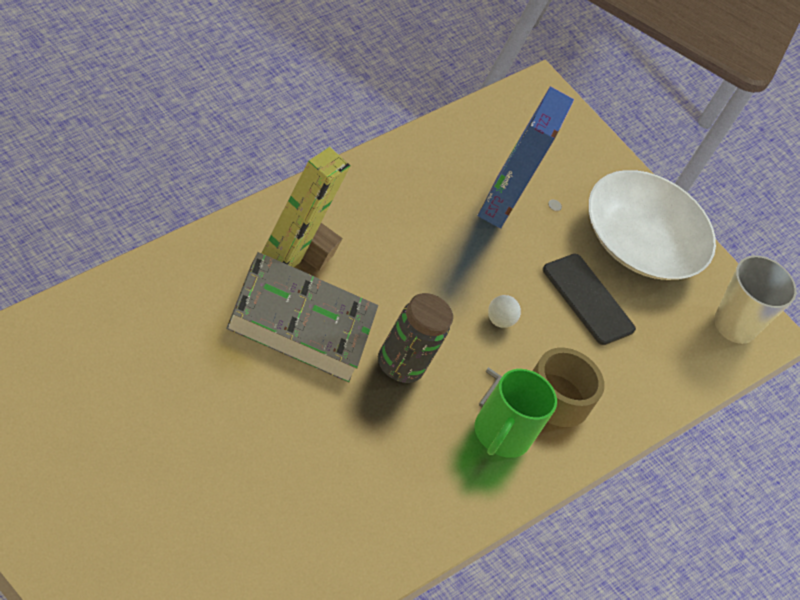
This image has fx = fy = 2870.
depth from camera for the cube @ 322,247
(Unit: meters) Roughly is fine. 3.7 m
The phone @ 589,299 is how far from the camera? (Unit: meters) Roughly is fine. 3.9 m
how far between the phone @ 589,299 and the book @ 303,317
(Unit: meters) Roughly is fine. 0.4 m
